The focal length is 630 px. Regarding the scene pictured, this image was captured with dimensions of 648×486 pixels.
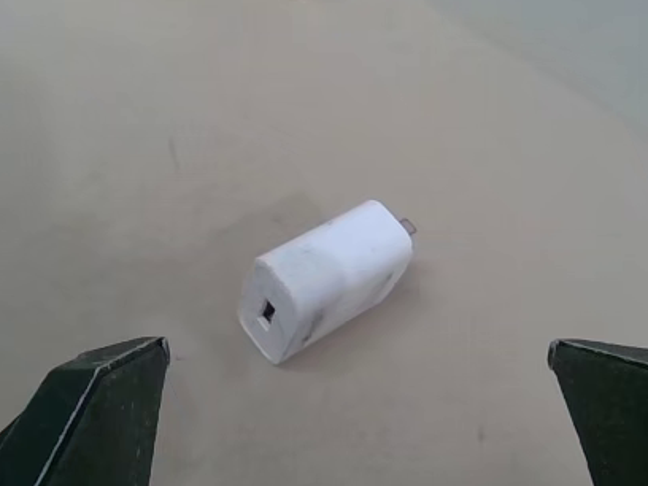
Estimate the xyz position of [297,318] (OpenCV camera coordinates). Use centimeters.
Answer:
(-0.7, 2.1, 17.6)

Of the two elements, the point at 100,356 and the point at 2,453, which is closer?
the point at 2,453

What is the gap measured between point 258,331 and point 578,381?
0.380 feet

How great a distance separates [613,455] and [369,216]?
0.409 ft

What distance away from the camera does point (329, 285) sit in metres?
0.181

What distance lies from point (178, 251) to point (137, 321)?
0.100 feet

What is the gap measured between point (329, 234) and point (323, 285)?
1.9cm

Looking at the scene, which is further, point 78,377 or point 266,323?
point 266,323

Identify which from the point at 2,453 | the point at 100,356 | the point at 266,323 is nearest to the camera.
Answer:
the point at 2,453

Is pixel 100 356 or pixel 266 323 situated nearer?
pixel 100 356

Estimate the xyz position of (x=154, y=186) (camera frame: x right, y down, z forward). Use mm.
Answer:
(-59, -20, 222)

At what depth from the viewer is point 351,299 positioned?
0.633 ft

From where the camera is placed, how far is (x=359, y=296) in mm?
197

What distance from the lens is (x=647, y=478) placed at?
75 mm

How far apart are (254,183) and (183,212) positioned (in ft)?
0.107

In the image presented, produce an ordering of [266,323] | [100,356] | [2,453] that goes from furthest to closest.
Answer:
[266,323], [100,356], [2,453]

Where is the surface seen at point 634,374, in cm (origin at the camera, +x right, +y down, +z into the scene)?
(4.0, 1.7, 7.9)

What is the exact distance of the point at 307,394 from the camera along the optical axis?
0.625 ft

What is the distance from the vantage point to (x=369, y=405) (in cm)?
19.3

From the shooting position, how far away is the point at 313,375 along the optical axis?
0.195 m

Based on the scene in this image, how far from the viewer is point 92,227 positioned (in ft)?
0.663

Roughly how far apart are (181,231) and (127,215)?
0.061 feet

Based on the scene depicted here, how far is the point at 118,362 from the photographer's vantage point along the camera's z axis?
0.079m
